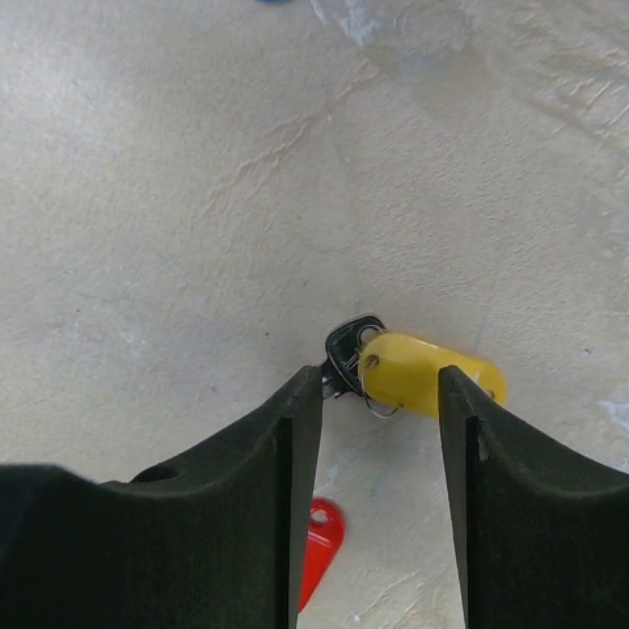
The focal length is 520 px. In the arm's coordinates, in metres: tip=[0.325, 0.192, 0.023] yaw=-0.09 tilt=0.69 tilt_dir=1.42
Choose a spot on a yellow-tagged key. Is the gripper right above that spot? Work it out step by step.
Yellow-tagged key: at (399, 367)
Spot straight below the gripper: (379, 372)
Error right in the picture ≈ 0.006 m
Error up in the picture ≈ 0.002 m
Picture right, in the arm's axes = (cos(yaw), sin(yaw)) = (cos(-0.09), sin(-0.09)) = (0.996, -0.090)
Picture up, in the arm's axes = (-sin(yaw), cos(yaw)) = (0.090, 0.996)
Move = error right × picture right + error up × picture up = 0.006 × (0.996, -0.090) + 0.002 × (0.090, 0.996) = (0.006, 0.001) m
Target = tip + move = (0.325, 0.192) + (0.006, 0.001) = (0.331, 0.193) m
Length of the move = √(0.006² + 0.001²) = 0.006 m
Lined up (within 0.02 m)? 0.006 < 0.02, so yes
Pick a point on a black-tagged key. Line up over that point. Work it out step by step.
Black-tagged key: at (343, 343)
Spot straight below the gripper: (379, 372)
Error right in the picture ≈ -0.010 m
Error up in the picture ≈ 0.007 m
Picture right, in the arm's axes = (cos(yaw), sin(yaw)) = (cos(-0.09), sin(-0.09)) = (0.996, -0.090)
Picture up, in the arm's axes = (-sin(yaw), cos(yaw)) = (0.090, 0.996)
Move = error right × picture right + error up × picture up = -0.010 × (0.996, -0.090) + 0.007 × (0.090, 0.996) = (-0.009, 0.008) m
Target = tip + move = (0.325, 0.192) + (-0.009, 0.008) = (0.316, 0.200) m
Length of the move = √((-0.009)² + 0.008²) = 0.012 m
Lined up to begin with (within 0.02 m)? 0.012 < 0.02, so yes
